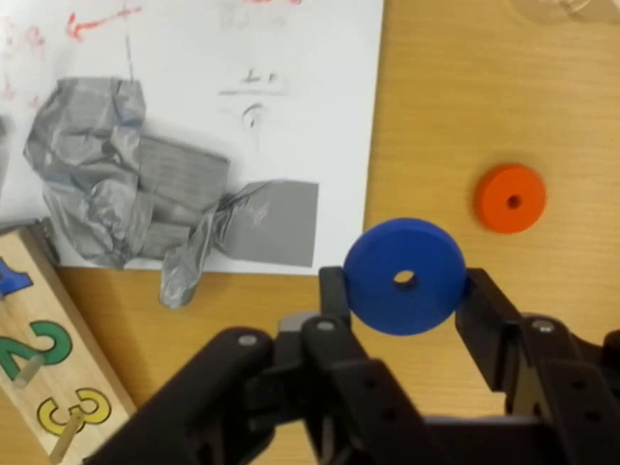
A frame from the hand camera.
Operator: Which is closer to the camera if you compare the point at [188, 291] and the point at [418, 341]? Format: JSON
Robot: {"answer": "point at [188, 291]"}
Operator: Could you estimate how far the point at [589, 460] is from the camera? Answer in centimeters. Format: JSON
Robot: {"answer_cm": 7.6}
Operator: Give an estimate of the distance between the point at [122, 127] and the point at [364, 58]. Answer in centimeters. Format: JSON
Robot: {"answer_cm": 12.6}
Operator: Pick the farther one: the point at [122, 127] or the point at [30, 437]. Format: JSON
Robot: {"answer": "point at [30, 437]"}
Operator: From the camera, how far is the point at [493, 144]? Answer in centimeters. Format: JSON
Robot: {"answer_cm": 27.7}
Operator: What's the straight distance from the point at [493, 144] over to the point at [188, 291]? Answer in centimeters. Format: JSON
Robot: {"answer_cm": 17.7}
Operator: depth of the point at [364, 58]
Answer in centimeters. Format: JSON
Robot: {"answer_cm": 26.1}
